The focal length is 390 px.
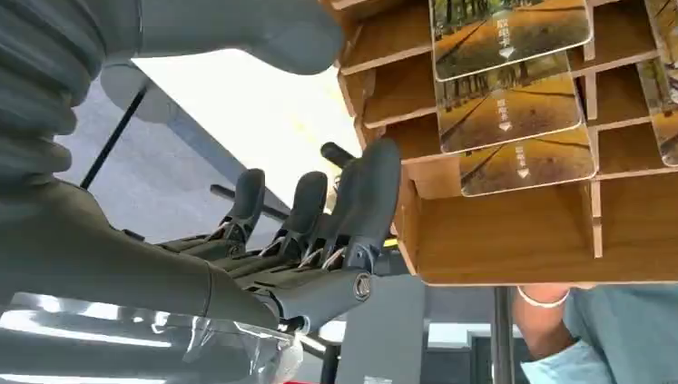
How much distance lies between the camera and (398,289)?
108.4 centimetres

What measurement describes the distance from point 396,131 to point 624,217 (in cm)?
13.4

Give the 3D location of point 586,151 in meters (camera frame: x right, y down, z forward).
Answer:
(0.105, -0.017, 0.166)

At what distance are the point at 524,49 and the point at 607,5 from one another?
0.061 m

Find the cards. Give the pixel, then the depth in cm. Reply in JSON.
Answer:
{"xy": [507, 13], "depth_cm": 15.2}

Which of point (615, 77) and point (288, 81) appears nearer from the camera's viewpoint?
point (615, 77)

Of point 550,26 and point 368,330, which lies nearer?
point 550,26

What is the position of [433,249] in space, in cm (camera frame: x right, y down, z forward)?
(6.0, 3.6, 25.2)

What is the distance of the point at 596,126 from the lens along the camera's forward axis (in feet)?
0.551

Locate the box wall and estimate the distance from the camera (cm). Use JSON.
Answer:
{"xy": [513, 241], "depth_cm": 23.5}

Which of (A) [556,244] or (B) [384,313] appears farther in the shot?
(B) [384,313]

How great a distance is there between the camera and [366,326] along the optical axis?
3.401ft

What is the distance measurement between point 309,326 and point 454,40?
4.90 inches

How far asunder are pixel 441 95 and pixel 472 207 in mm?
101

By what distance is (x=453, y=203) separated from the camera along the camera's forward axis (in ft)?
0.872

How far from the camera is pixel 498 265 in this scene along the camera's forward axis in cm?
23.0

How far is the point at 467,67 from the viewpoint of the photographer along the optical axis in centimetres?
15.4

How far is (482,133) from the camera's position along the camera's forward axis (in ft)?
0.558

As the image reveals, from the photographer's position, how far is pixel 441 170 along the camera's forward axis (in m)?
0.252
